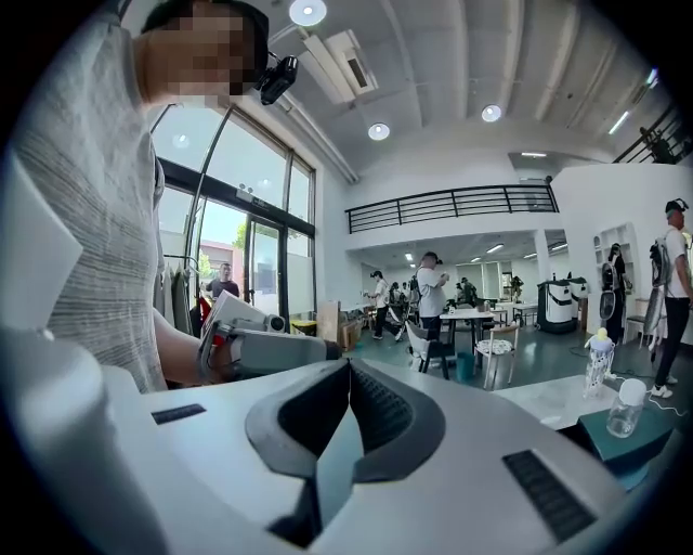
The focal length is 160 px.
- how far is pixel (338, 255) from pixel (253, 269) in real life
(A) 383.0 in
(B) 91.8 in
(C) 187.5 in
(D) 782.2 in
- B
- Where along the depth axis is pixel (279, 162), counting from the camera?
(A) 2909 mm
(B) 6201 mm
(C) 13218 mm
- A
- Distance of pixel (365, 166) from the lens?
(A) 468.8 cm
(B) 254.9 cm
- A
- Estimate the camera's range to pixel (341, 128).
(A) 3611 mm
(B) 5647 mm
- A
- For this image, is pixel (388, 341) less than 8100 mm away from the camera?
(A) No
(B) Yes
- B
